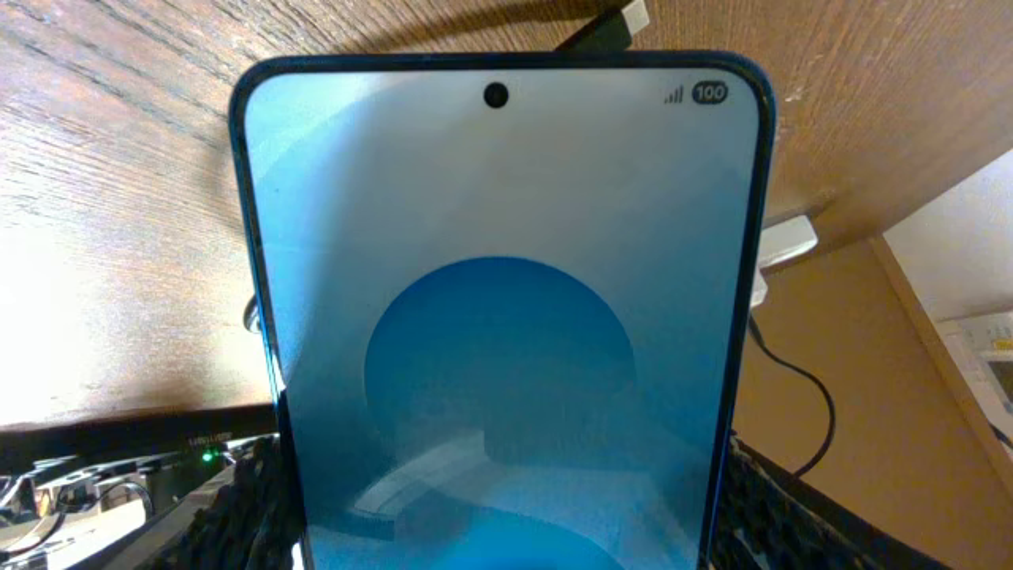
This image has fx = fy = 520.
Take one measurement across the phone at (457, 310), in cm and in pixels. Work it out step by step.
True size ≈ 7.3 cm
Opposite edges: (260, 310), (747, 310)
Size in pixels = 747 − 260 = 487 px
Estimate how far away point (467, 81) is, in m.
0.07
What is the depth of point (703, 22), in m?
0.15
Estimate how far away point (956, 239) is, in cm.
59.4
